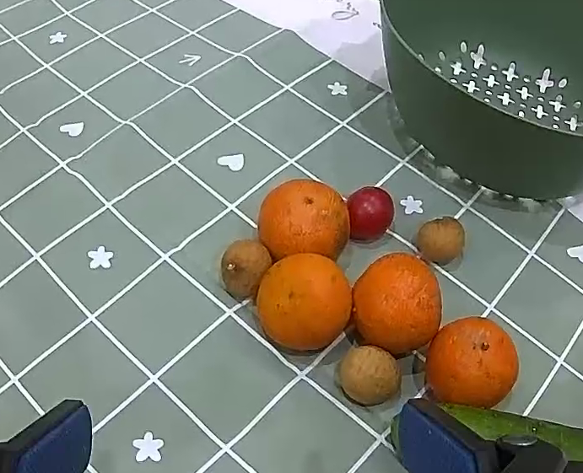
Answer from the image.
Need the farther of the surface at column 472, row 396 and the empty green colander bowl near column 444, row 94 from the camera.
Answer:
Of the two, the surface at column 472, row 396 and the empty green colander bowl near column 444, row 94, the farther is the empty green colander bowl near column 444, row 94.
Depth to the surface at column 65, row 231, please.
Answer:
The surface at column 65, row 231 is at a depth of 0.327 meters.
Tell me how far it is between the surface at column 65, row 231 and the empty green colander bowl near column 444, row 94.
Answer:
distance from the surface at column 65, row 231 to the empty green colander bowl near column 444, row 94 is roughly 0.213 meters
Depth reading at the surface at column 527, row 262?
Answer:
The photo places the surface at column 527, row 262 at a depth of 0.341 meters.
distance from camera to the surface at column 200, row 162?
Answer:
The z-distance from the camera to the surface at column 200, row 162 is 0.366 meters.
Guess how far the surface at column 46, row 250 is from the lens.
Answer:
In camera coordinates, the surface at column 46, row 250 has a depth of 0.319 meters.
